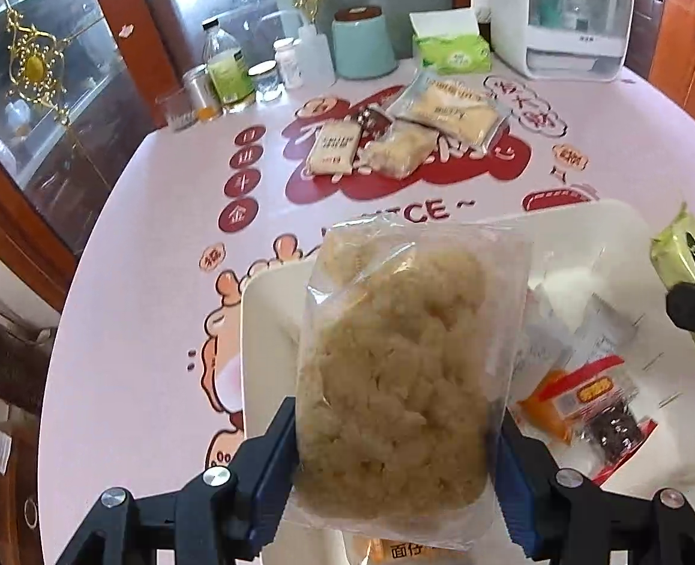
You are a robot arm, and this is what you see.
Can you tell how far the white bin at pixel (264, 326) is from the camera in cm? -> roughly 26.3cm
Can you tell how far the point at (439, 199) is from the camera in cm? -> roughly 38.7cm
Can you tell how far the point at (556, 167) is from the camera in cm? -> roughly 39.0cm
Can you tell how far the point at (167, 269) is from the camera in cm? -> roughly 41.4cm
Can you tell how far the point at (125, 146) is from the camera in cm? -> roughly 163.6cm
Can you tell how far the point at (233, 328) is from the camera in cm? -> roughly 34.2cm
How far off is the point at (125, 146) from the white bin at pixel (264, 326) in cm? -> roughly 195.2cm
